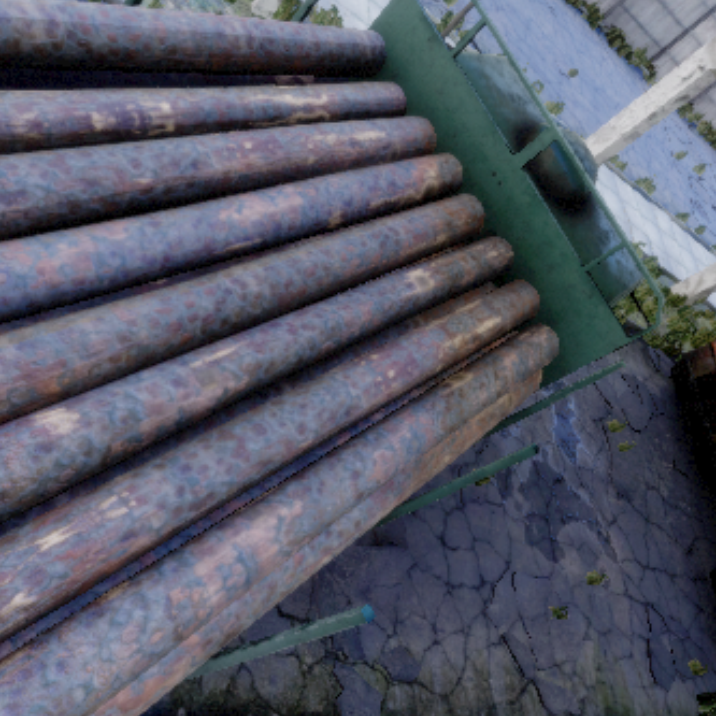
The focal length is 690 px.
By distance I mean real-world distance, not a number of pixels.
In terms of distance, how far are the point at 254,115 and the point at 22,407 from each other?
2420mm

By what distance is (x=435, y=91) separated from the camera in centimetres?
574

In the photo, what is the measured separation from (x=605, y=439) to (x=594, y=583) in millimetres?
3328

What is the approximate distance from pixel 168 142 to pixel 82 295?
1.03 meters

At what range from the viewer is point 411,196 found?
505 cm

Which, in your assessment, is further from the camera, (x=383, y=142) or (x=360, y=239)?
(x=383, y=142)

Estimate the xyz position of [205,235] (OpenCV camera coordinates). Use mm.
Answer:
(-773, -607, 3583)

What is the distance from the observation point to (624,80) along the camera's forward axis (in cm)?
2545

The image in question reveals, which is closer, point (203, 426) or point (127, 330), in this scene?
point (127, 330)

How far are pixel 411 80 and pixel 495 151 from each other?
0.94m

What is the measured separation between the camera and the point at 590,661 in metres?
9.61

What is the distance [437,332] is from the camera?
4399 millimetres

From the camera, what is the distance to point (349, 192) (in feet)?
14.7

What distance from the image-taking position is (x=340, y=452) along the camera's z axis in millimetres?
3568

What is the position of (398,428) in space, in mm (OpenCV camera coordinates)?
(234, 414, 3856)

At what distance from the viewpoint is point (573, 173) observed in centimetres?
630

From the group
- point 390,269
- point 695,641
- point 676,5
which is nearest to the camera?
point 390,269

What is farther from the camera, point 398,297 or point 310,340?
point 398,297

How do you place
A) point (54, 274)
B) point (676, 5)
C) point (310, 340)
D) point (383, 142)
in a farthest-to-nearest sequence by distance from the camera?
1. point (676, 5)
2. point (383, 142)
3. point (310, 340)
4. point (54, 274)

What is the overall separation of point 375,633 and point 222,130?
5625 millimetres

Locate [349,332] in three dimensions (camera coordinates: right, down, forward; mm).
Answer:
(-45, -131, 3972)

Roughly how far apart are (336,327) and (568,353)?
2589 millimetres

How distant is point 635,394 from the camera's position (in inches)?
572
